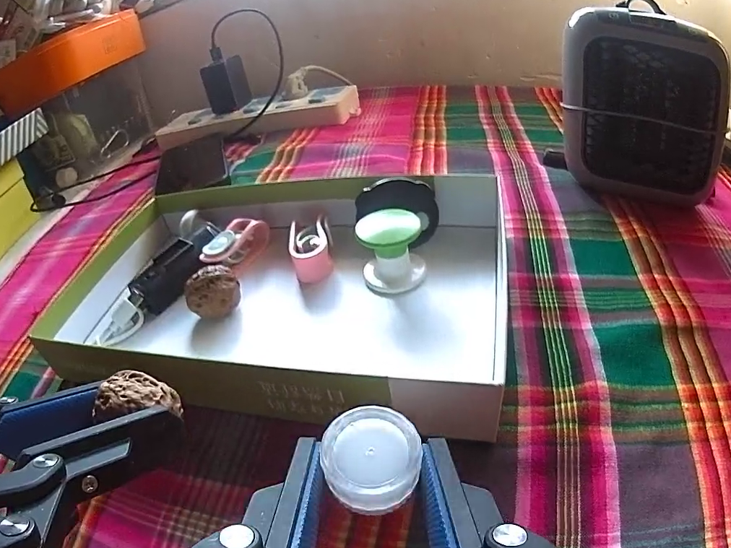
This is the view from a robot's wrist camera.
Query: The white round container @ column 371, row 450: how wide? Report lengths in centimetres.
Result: about 2.6 centimetres
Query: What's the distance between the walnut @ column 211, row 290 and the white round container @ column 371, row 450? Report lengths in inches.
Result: about 5.7 inches
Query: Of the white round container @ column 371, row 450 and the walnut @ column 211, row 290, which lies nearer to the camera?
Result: the white round container
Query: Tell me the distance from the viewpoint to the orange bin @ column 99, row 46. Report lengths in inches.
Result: about 16.4 inches
